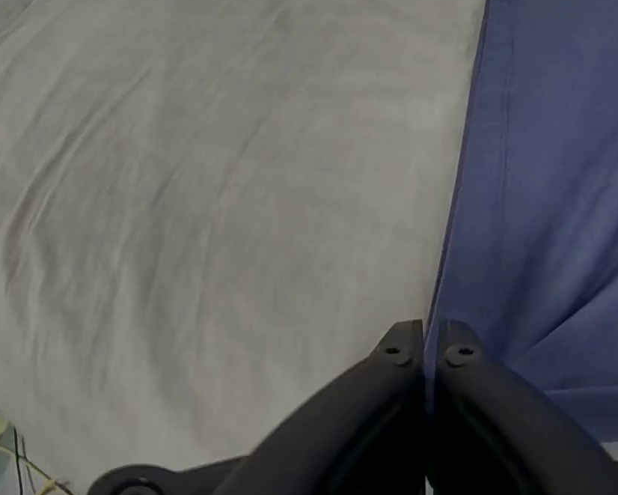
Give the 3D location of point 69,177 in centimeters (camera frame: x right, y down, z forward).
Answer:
(-16.0, -3.5, 25.6)

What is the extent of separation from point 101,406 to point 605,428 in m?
0.195

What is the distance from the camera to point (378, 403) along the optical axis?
0.082 m

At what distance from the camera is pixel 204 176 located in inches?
9.00

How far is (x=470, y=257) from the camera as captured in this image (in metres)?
0.165

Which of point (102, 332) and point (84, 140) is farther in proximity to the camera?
point (84, 140)

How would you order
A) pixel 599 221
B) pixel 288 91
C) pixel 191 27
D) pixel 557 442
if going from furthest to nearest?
pixel 191 27 → pixel 288 91 → pixel 599 221 → pixel 557 442

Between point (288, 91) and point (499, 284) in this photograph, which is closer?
point (499, 284)

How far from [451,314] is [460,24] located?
219 millimetres

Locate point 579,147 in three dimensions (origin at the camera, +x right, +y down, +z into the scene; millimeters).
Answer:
(132, -45, 175)

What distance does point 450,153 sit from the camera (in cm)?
20.1

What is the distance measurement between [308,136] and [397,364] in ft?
0.528

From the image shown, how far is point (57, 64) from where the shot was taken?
0.358 meters

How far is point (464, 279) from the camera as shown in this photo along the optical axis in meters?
0.160

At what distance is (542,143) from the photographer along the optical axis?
0.598 ft

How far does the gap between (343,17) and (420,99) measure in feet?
0.393

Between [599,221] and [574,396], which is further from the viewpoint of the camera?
[599,221]

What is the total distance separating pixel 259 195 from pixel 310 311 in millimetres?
69

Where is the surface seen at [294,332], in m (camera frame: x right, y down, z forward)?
(-0.007, 0.034, 0.172)

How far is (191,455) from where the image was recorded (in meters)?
0.155

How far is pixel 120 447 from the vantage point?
0.163m

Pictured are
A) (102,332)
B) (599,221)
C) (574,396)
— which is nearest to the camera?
(574,396)

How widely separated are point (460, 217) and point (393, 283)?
41 millimetres
